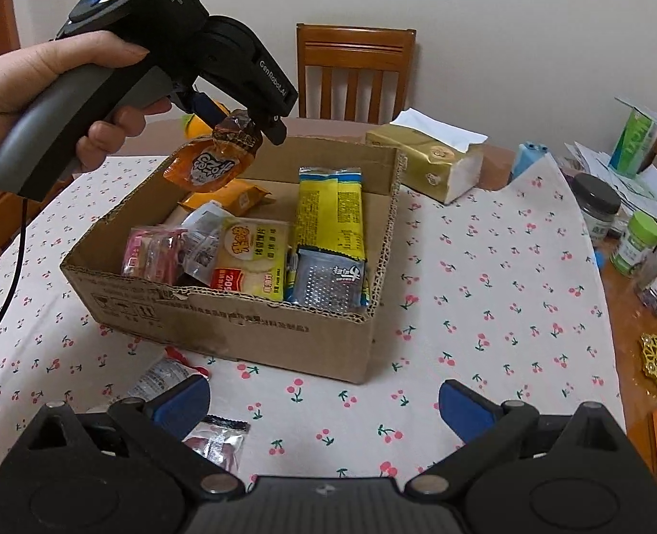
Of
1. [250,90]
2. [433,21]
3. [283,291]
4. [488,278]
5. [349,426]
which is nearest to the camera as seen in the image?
[250,90]

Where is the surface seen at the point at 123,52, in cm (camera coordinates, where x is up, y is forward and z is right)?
(11.0, 13.3, -10.1)

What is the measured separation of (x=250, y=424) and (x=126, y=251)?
0.189m

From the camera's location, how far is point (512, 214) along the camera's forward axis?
41.6 centimetres

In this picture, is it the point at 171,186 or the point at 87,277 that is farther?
the point at 171,186

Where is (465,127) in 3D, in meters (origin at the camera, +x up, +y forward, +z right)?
(0.517, 1.167, 0.496)

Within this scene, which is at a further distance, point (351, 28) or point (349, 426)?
point (351, 28)

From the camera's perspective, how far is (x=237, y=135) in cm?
24.5

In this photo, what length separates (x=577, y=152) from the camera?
929 mm

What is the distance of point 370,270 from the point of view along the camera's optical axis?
1.045 feet

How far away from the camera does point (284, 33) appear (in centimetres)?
106.2

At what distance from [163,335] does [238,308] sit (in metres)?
0.098

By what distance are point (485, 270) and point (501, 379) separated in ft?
0.414

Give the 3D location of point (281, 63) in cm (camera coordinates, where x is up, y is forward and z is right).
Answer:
(74.9, 114.6, -16.8)

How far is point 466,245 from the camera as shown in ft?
1.207

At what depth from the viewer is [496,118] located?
3.624 feet

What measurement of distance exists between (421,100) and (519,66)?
386 millimetres

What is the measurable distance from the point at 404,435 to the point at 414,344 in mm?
78

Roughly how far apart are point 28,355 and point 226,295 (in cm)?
25.6

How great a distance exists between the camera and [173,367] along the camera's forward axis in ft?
0.792

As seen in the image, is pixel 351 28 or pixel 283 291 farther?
pixel 351 28

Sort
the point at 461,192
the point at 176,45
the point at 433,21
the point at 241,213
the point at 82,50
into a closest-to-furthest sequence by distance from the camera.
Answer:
1. the point at 82,50
2. the point at 176,45
3. the point at 241,213
4. the point at 461,192
5. the point at 433,21

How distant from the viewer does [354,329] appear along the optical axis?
0.666 feet
